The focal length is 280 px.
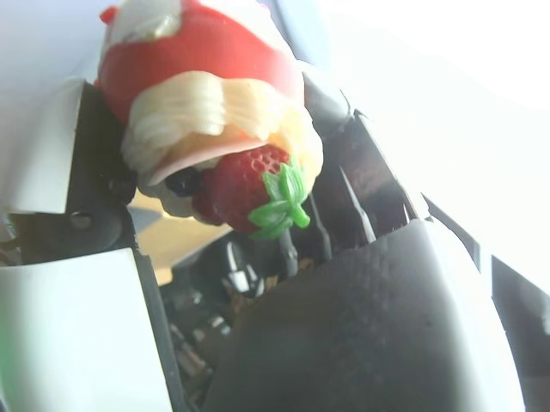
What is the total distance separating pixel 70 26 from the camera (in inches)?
9.18

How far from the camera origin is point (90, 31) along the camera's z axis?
0.25m

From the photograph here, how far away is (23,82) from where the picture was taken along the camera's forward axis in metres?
0.24

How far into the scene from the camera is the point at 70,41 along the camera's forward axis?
24.1 cm

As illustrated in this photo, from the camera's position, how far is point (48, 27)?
222mm

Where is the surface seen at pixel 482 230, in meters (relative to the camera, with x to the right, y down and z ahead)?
(0.317, 0.019, 0.476)

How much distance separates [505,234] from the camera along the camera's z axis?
45.9 cm

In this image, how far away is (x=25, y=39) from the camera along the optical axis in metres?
0.22

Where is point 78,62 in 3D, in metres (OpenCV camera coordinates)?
(-0.200, -0.146, 0.258)

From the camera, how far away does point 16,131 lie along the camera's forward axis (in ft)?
0.86

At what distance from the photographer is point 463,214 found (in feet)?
1.60

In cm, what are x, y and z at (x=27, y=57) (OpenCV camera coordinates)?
(-22.1, -13.4, 22.7)

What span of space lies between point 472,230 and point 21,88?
61.3cm

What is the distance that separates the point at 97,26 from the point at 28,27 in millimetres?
53
